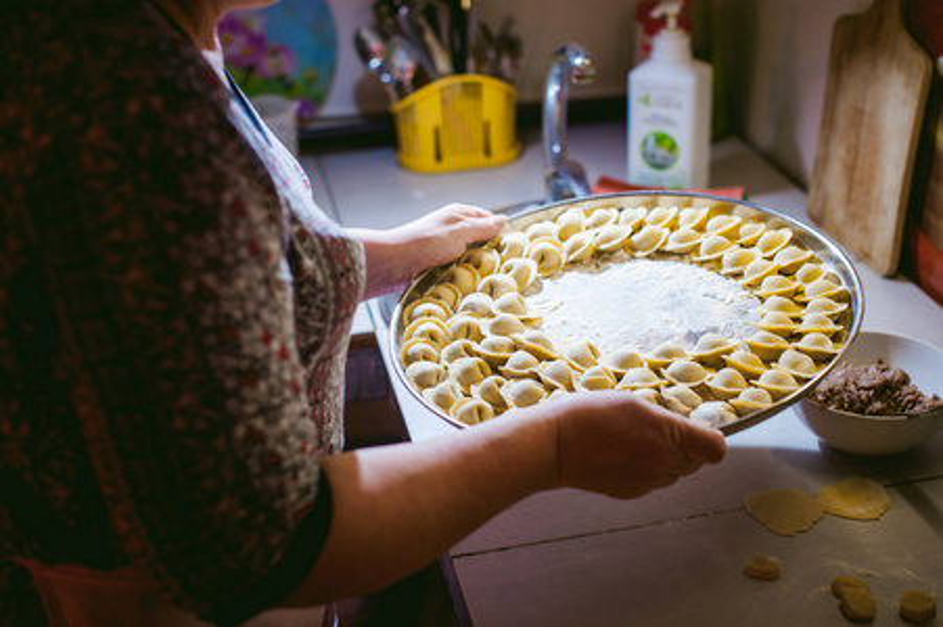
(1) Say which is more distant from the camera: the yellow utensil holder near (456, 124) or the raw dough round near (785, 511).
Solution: yellow utensil holder
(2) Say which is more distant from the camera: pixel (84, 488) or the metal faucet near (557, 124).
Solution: metal faucet near (557, 124)
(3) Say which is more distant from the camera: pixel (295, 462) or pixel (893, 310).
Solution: pixel (893, 310)
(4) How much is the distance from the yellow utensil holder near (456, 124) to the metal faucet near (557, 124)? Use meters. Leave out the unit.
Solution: 0.230
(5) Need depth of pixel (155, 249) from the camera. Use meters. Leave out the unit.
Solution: 0.771
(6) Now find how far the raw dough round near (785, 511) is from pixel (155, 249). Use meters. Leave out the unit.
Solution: 0.582
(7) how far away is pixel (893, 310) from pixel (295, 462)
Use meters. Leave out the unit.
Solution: 0.753
